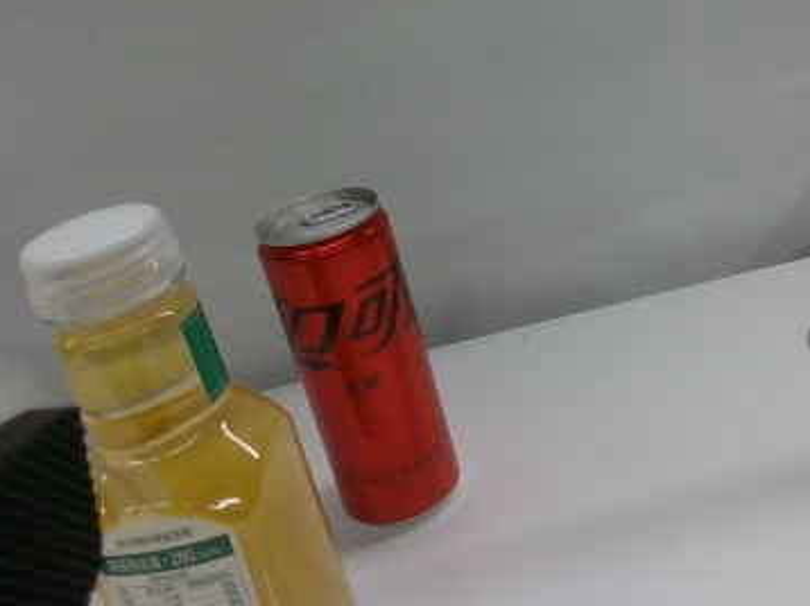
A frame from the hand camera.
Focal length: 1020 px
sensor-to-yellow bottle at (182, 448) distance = 288 mm
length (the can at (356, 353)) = 150 mm
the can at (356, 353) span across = 54 mm
